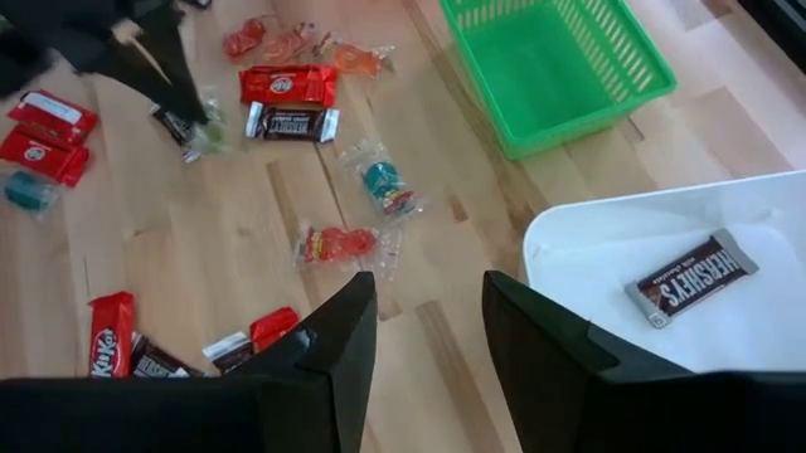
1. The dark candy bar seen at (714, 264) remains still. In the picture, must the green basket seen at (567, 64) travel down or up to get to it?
down
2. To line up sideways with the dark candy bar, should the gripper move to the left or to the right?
right
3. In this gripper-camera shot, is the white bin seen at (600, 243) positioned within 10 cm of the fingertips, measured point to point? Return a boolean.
false
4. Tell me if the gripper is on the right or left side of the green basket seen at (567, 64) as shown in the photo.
left
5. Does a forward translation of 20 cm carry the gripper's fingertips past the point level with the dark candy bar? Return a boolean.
true
